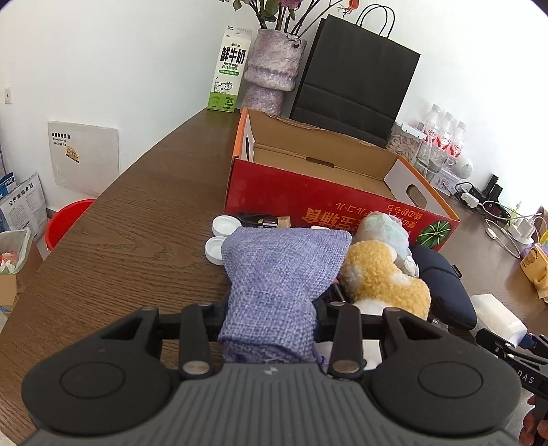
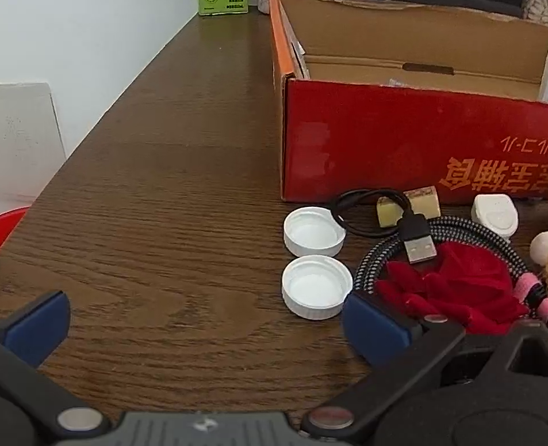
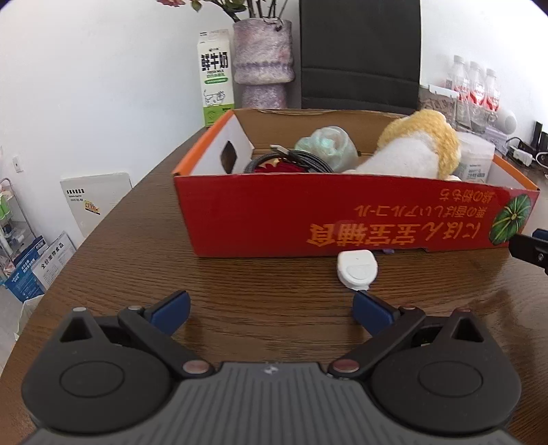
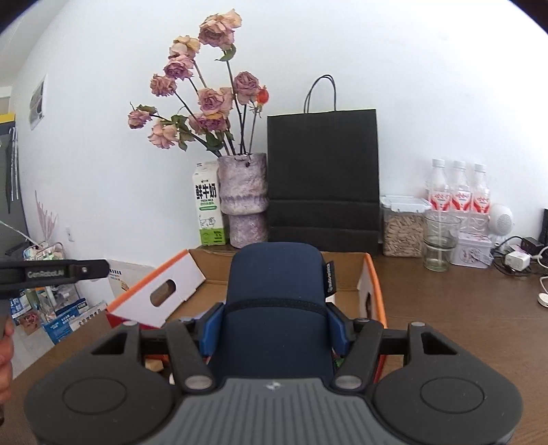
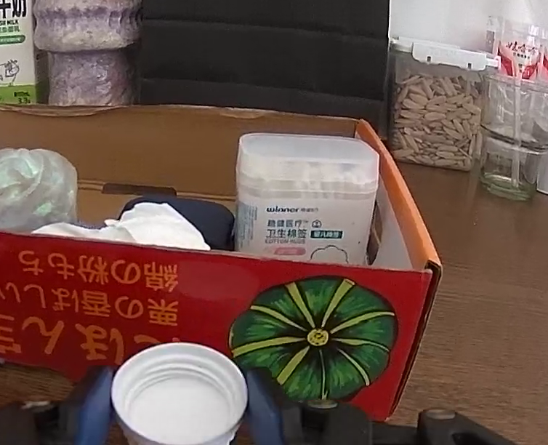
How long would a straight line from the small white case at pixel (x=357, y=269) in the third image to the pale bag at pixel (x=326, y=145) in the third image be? about 137 millimeters
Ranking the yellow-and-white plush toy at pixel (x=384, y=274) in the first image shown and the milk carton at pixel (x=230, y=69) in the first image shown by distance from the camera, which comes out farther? the milk carton
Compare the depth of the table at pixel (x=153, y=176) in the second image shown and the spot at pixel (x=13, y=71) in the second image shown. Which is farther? the spot at pixel (x=13, y=71) in the second image shown
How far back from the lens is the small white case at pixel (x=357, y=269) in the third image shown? about 163 millimeters
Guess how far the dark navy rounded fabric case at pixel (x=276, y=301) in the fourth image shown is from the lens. about 115 millimeters
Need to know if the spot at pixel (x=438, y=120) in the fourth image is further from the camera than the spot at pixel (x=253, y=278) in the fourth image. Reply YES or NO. YES
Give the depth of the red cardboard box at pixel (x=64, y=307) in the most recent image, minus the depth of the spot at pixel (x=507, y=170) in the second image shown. -29 millimeters
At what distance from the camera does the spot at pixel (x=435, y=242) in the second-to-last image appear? about 447 millimeters
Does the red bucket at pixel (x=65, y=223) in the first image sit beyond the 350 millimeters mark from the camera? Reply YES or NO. YES
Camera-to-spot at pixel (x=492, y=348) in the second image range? about 89 millimeters
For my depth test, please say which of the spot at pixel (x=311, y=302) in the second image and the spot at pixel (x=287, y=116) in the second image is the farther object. the spot at pixel (x=287, y=116) in the second image
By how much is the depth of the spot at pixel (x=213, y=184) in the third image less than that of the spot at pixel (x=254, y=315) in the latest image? 32 millimeters
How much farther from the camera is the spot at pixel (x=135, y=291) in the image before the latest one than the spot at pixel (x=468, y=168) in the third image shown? 124 millimeters
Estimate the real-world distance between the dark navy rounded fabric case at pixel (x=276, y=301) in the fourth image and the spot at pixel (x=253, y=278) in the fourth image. about 18 millimeters
